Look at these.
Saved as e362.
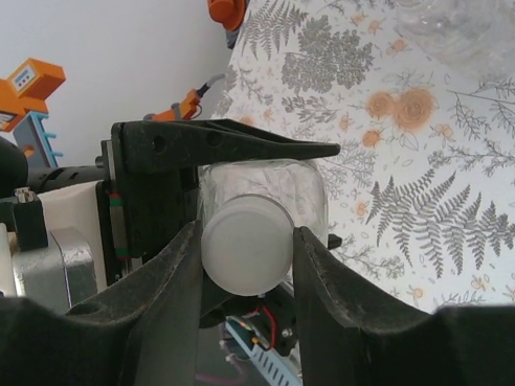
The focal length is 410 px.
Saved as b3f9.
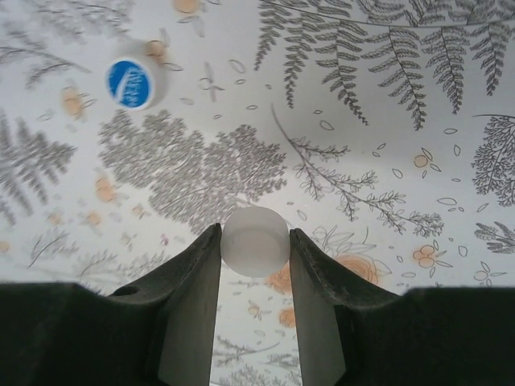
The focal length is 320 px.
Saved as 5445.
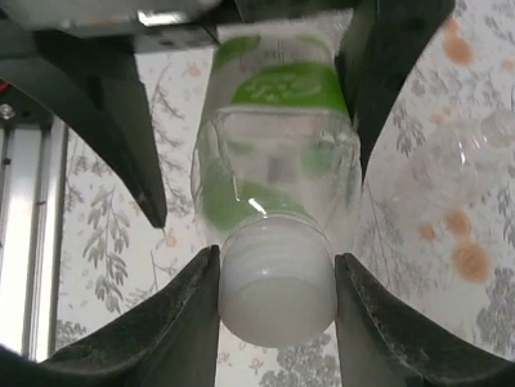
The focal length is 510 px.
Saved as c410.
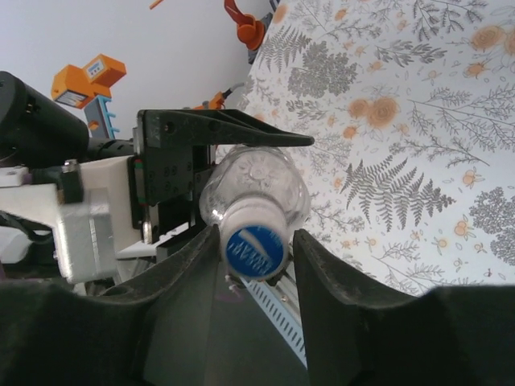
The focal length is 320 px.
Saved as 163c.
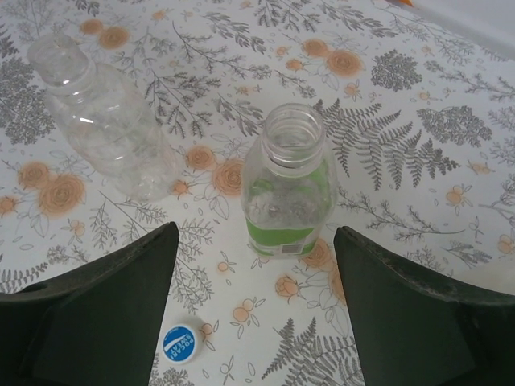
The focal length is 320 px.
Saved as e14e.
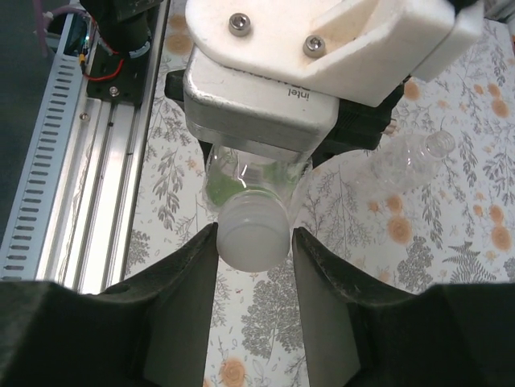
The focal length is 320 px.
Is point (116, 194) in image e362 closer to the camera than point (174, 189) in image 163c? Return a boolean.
true
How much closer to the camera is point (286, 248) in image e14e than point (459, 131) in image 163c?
18.9 centimeters
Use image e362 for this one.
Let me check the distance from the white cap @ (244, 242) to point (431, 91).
35.5 centimeters
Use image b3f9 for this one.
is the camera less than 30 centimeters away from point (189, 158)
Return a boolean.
true
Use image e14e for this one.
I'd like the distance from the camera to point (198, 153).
43.6 centimeters
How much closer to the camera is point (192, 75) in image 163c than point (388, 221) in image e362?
6.9 centimeters
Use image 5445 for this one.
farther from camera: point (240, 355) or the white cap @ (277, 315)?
point (240, 355)
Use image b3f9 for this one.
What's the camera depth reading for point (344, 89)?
17.2 centimeters
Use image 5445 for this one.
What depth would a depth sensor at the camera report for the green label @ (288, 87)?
17.1 centimeters
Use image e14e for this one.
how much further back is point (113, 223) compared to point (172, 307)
31.5 centimeters
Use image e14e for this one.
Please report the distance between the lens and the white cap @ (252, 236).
13.5 centimeters
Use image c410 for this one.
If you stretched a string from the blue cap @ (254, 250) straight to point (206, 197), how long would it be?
7.0 centimeters
